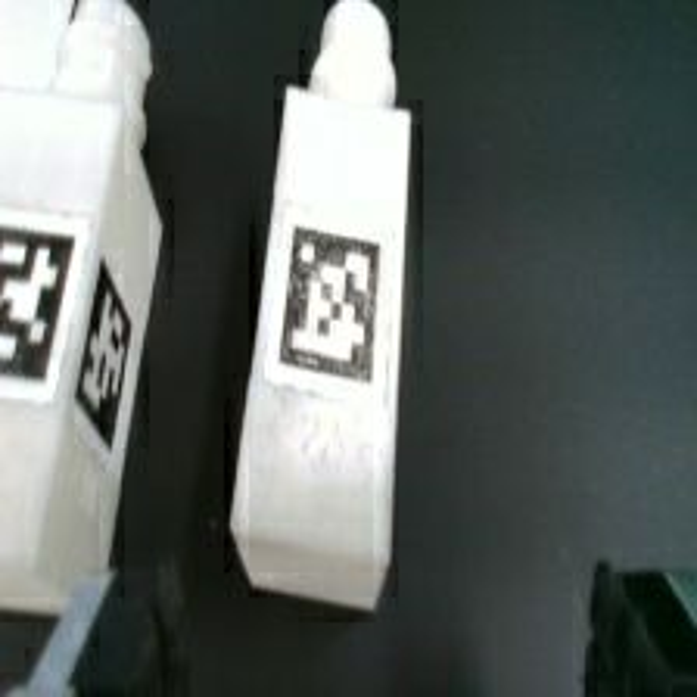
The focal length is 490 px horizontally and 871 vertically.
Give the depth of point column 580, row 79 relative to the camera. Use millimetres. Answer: 164 mm from the camera.
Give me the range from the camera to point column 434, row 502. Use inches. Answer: Depth: 4.9 in.
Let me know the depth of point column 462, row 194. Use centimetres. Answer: 15.0 cm, roughly.
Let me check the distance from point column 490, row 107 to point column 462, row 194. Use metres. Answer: ~0.023 m
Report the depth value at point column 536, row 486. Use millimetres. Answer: It's 128 mm away.
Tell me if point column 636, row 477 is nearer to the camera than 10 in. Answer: yes
